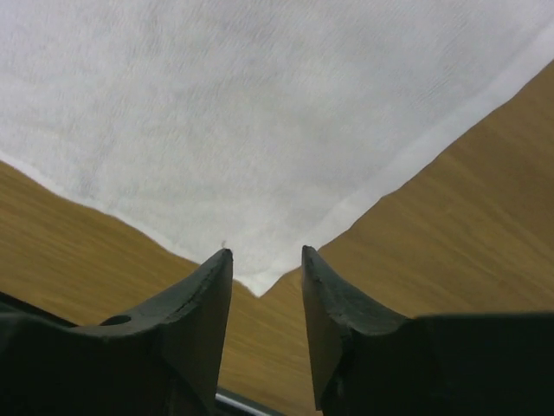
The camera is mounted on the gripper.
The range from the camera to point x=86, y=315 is 310 mm.
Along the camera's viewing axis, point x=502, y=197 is 194 mm out.
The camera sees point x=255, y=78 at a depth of 170 mm.
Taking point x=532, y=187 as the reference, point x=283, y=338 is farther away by 110 mm.
